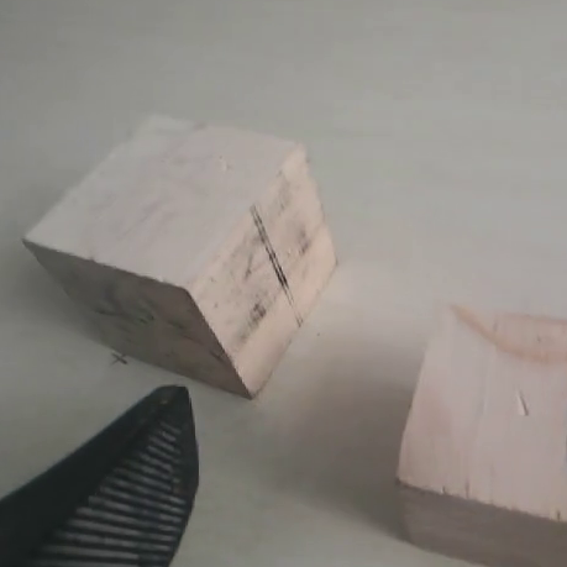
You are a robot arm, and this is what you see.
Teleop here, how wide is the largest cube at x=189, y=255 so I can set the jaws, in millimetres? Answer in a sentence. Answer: To fit around the largest cube at x=189, y=255, the fingers should spread 122 millimetres.
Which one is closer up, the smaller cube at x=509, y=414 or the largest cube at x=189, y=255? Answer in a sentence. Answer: The nearer to the camera, of the smaller cube at x=509, y=414 and the largest cube at x=189, y=255, is the smaller cube.
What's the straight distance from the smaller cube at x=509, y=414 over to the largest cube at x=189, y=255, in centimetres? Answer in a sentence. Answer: Going straight from the smaller cube at x=509, y=414 to the largest cube at x=189, y=255 covers 11.6 centimetres.
